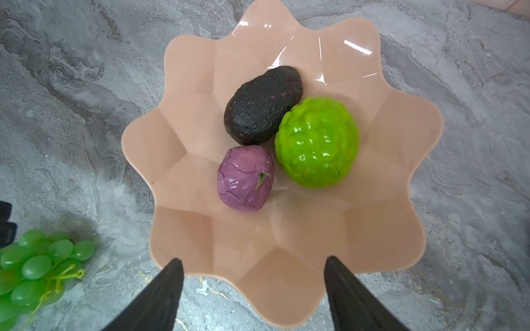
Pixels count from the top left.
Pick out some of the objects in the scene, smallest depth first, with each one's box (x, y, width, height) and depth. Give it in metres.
green round fruit: [275, 97, 85, 91]; 0.137 m
pink scalloped bowl: [122, 0, 321, 327]; 0.160 m
green round fruit: [22, 255, 30, 24]; 0.165 m
dark avocado: [224, 66, 79, 79]; 0.167 m
green round fruit: [43, 290, 21, 15]; 0.175 m
green round fruit: [32, 241, 19, 14]; 0.178 m
green round fruit: [46, 239, 27, 24]; 0.181 m
green round fruit: [50, 258, 32, 24]; 0.184 m
green round fruit: [71, 240, 25, 21]; 0.195 m
green round fruit: [47, 231, 23, 11]; 0.201 m

